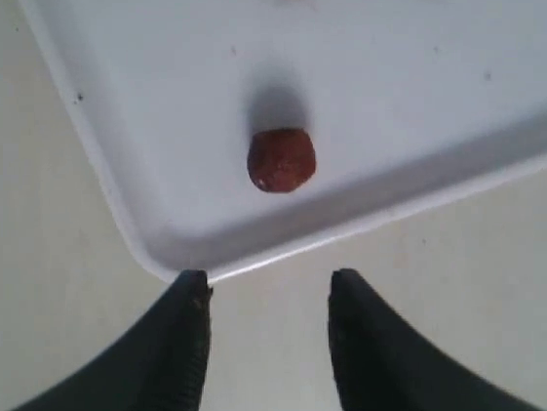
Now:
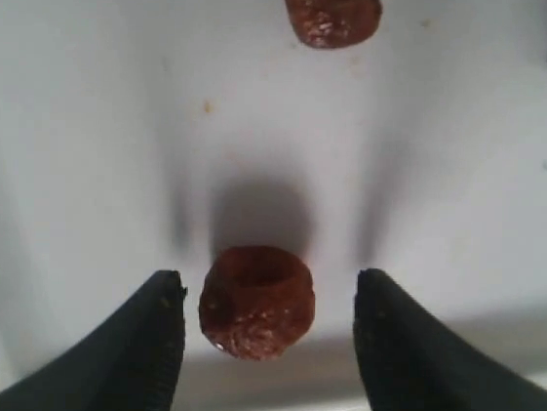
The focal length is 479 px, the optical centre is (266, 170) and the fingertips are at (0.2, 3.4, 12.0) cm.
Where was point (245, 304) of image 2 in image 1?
[273, 148]
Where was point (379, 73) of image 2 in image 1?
[326, 9]
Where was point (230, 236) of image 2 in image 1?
[260, 123]
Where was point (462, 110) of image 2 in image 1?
[378, 24]
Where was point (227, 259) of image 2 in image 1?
[260, 136]
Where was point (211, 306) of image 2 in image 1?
[253, 158]
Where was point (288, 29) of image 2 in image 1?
out of view
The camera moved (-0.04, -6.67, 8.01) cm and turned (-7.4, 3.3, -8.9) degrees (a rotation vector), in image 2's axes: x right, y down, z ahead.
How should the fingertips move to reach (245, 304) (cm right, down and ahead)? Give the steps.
Same point in image 1: (273, 148)
Lens distortion: small
Corrected for the turn = (273, 148) rotated by (7.4, -3.3, 8.9) degrees = (254, 85)
Parallax in y = 85 - 304 = -219 px
Pixels from centre = 85 - 170 = -85 px
Depth = (focal length × move down - pixels from centre × move ahead) / parallax = (479 × (-6.67) - (-85) × 8.01) / (-219) = (-3194.93 - (-680.85)) / (-219) = -2514.08 / (-219) = 11.5 cm
Right of the camera = (x - centre x) × depth / focal length = (245 - 266) × 11.5 / 479 = -0.5 cm
Down from the camera = (y - centre y) × depth / focal length = (304 - 170) × 11.5 / 479 = 3.2 cm
From the fingertips = (right, down, depth) - fingertips = (-0.5, 3.2, 11.5) - (0.2, 3.4, 12.0) = (-0.7, -0.2, -0.5) cm
If I closed now, would that point be between the fingertips? yes
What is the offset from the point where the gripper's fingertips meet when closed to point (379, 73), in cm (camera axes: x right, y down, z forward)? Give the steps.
Same point in image 1: (326, 9)
Lens distortion: small
Corrected for the turn = (326, 9) rotated by (7.4, -3.3, 8.9) degrees = (331, -52)
Parallax in y = -52 - 73 = -125 px
Pixels from centre = -52 - 170 = -222 px
Depth = (focal length × move down - pixels from centre × move ahead) / parallax = (479 × (-6.67) - (-222) × 8.01) / (-125) = (-3194.93 - (-1778.22)) / (-125) = -1416.71 / (-125) = 11.3 cm
Right of the camera = (x - centre x) × depth / focal length = (379 - 266) × 11.3 / 479 = 2.7 cm
Down from the camera = (y - centre y) × depth / focal length = (73 - 170) × 11.3 / 479 = -2.3 cm
From the fingertips = (right, down, depth) - fingertips = (2.7, -2.3, 11.3) - (0.2, 3.4, 12.0) = (2.5, -5.7, -0.7) cm
If I closed now, would that point be between the fingertips? no
